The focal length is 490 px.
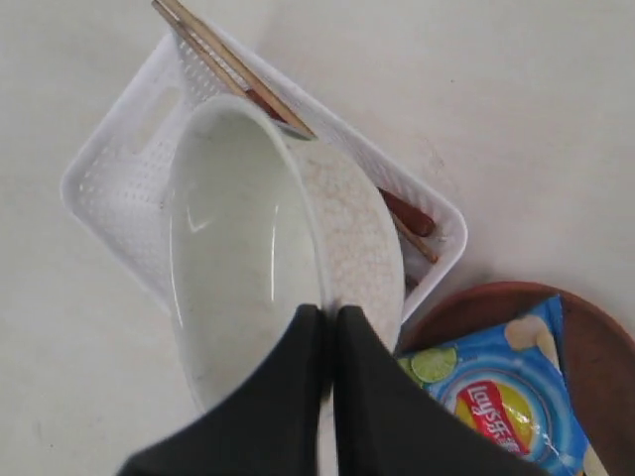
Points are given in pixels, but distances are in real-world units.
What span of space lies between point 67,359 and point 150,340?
0.079 m

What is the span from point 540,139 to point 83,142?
0.351m

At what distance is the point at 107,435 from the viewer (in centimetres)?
38.5

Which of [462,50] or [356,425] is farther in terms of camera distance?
[462,50]

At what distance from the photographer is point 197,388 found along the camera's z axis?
180 mm

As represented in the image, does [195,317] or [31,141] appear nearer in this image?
[195,317]

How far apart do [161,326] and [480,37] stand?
310mm

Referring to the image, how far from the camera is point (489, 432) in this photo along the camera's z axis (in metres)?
0.246

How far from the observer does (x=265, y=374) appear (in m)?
0.083

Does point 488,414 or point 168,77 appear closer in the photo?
point 488,414

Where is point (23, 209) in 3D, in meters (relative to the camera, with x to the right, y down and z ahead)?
(-0.253, -0.008, 0.426)

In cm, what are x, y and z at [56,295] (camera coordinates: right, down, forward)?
(-21.6, 6.4, 41.0)

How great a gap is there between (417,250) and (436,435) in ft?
0.872

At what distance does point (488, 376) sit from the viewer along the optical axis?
10.03 inches

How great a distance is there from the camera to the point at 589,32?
0.305 meters

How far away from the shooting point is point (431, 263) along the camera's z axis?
0.322m

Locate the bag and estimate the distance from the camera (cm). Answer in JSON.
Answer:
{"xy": [506, 381], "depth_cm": 24.9}

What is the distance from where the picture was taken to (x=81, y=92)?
41.6cm
